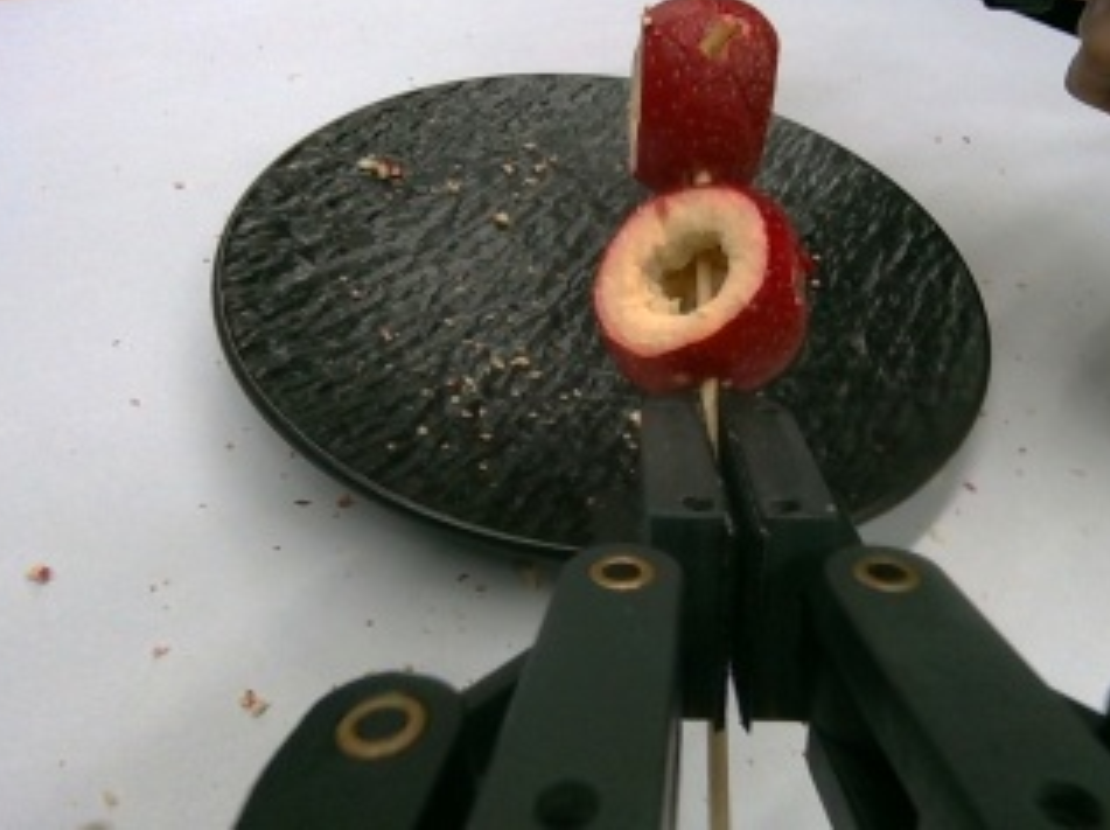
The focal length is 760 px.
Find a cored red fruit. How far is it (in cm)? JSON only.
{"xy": [709, 43], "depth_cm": 9.7}
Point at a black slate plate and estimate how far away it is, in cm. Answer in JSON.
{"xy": [400, 285], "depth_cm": 20.8}
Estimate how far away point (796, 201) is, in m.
0.257
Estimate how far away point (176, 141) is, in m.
0.263
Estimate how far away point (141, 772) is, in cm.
13.1
